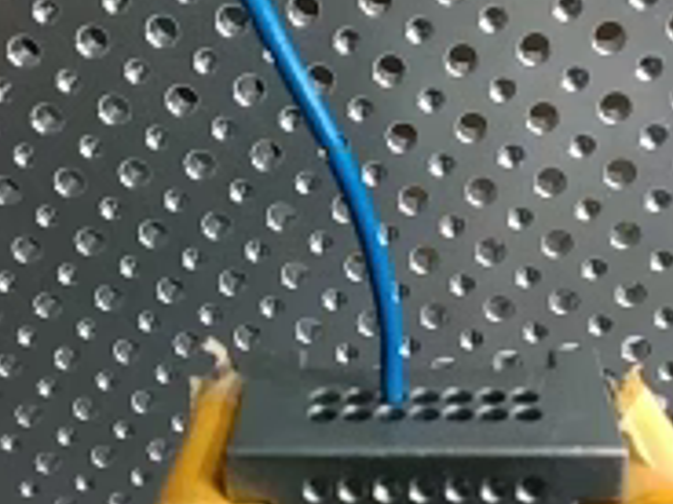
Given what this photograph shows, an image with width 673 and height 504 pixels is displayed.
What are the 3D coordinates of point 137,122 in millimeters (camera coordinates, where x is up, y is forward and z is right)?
(37, 321, -57)

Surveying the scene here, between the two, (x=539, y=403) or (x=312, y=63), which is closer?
(x=539, y=403)

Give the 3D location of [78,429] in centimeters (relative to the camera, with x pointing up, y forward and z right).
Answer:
(-6.0, 37.7, -8.6)

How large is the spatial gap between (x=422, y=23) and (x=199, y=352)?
12.9 cm

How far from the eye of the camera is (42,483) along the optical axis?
39.0 centimetres

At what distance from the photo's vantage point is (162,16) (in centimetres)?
30.6

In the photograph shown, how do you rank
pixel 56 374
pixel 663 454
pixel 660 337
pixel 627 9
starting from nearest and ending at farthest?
pixel 663 454, pixel 627 9, pixel 660 337, pixel 56 374

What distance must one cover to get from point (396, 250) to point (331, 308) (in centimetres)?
3.0

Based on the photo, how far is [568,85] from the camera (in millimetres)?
303

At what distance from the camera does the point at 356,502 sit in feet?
0.396

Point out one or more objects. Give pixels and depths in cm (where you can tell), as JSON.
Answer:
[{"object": "black connector", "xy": [426, 436], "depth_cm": 12.1}, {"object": "blue cable", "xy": [320, 107]}]

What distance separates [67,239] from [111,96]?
0.163 ft

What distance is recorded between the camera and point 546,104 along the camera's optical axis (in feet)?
0.999

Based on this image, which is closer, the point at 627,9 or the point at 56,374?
the point at 627,9

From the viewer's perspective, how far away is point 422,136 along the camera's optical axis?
313 millimetres

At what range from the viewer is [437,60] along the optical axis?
0.303 m

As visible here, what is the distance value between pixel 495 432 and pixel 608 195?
0.207 m

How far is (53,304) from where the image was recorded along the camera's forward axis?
0.357 m
